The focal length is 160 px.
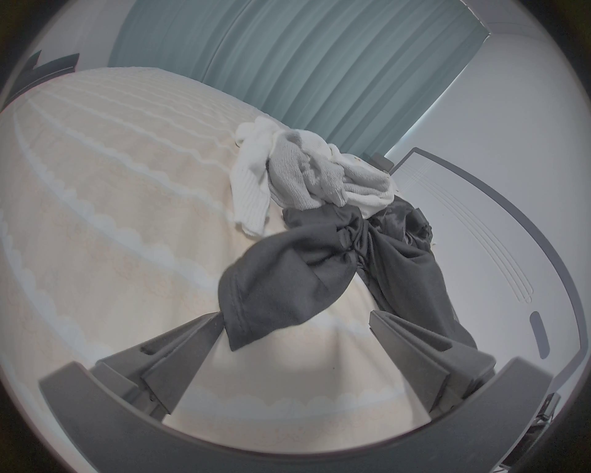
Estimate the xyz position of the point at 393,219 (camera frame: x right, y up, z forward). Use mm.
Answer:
(159, 27, 233)

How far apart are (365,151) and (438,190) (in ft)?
2.933

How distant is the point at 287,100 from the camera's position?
103.4 cm

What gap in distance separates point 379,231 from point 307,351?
0.695ft

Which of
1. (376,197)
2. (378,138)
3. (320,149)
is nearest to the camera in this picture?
(376,197)

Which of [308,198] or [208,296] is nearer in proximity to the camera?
[208,296]

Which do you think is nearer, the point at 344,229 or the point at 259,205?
the point at 259,205

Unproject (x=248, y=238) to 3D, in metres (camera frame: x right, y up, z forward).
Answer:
(-0.046, -0.002, 0.154)

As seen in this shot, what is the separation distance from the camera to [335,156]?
0.269 metres

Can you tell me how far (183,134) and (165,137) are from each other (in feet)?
0.132

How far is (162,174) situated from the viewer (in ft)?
0.445

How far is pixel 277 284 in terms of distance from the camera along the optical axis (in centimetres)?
11.9

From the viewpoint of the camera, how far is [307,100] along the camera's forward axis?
102.7cm

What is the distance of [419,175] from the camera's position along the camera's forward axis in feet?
2.554

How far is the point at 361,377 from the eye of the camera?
0.113 meters

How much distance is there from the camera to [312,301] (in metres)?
0.133

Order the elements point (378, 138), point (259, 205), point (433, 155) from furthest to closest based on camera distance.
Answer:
1. point (378, 138)
2. point (433, 155)
3. point (259, 205)

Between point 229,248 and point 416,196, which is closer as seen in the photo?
point 229,248

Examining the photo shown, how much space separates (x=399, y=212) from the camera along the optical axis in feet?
0.773

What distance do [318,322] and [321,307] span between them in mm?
14

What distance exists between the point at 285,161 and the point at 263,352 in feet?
0.683

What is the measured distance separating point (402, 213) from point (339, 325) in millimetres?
205

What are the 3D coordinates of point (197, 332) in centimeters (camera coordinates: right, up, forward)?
(-4.8, -4.7, 6.3)
